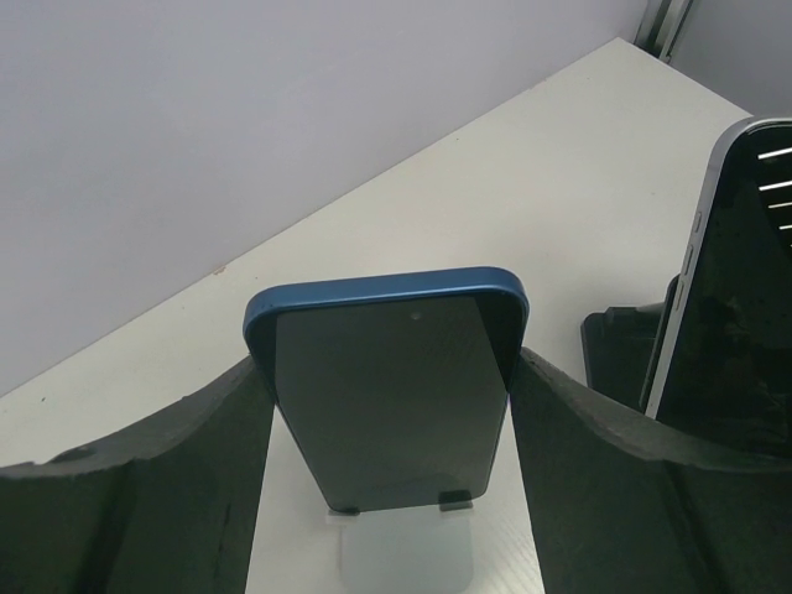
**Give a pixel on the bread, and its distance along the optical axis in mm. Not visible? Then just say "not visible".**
not visible

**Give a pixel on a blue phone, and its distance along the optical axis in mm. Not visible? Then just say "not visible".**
column 390, row 396, 141 mm

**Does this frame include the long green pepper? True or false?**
False

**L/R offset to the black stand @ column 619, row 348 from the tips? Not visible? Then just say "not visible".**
Right: 132 mm

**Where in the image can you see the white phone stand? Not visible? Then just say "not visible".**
column 402, row 550

